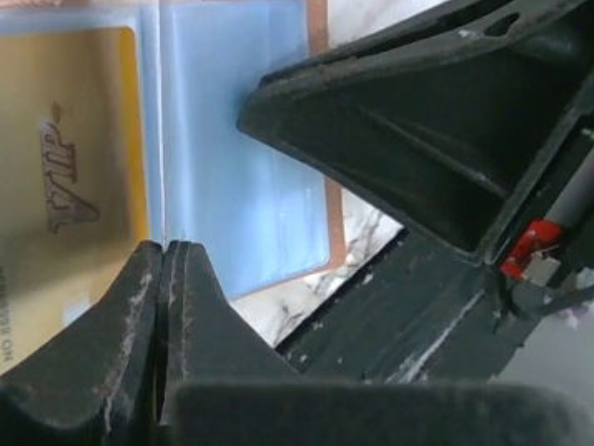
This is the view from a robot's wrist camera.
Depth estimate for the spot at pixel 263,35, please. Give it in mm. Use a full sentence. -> The estimated depth of the spot at pixel 263,35 from the camera is 227 millimetres.
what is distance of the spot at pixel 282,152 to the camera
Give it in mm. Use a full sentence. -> The range from the camera to the spot at pixel 282,152 is 222 millimetres.
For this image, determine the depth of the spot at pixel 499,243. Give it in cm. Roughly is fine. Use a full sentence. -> In this image, the depth of the spot at pixel 499,243 is roughly 20 centimetres.
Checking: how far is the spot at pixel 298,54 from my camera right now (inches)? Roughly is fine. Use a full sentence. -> From the viewpoint of this photo, the spot at pixel 298,54 is 9 inches away.
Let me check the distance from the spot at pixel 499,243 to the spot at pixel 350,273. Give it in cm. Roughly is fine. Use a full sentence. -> The direct distance between the spot at pixel 499,243 and the spot at pixel 350,273 works out to 11 centimetres.
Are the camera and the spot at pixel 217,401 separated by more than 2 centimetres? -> yep
